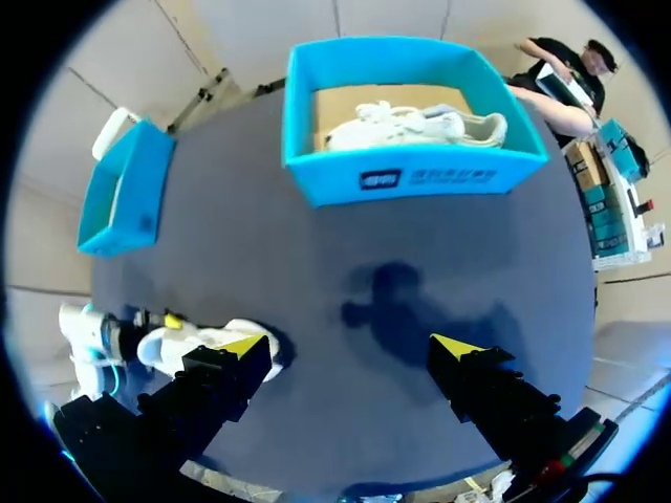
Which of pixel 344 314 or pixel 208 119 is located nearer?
pixel 344 314

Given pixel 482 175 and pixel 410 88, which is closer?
pixel 482 175

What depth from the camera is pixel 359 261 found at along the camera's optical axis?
34.0cm

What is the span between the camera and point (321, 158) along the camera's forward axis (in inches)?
8.54

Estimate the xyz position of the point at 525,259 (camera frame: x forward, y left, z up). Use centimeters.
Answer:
(32.1, -33.3, -0.3)

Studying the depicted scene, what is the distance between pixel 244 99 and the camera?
1348 mm

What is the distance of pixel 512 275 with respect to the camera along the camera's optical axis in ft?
1.051

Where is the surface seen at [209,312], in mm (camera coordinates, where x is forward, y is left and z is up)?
(344, 264, -103)

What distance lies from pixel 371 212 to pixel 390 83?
32.5 cm

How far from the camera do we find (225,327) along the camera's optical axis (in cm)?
32.3

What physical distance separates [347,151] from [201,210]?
1.117 ft

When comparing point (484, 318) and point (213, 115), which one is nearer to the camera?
point (484, 318)

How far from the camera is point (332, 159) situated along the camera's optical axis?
0.221 m

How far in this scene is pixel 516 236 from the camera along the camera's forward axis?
32.9 centimetres

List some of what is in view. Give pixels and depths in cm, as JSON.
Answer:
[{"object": "spare white sneaker", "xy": [419, 125], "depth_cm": 24.8}]

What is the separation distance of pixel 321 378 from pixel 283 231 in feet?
0.827

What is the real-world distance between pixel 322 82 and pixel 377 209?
31.8cm

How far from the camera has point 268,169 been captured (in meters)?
0.373
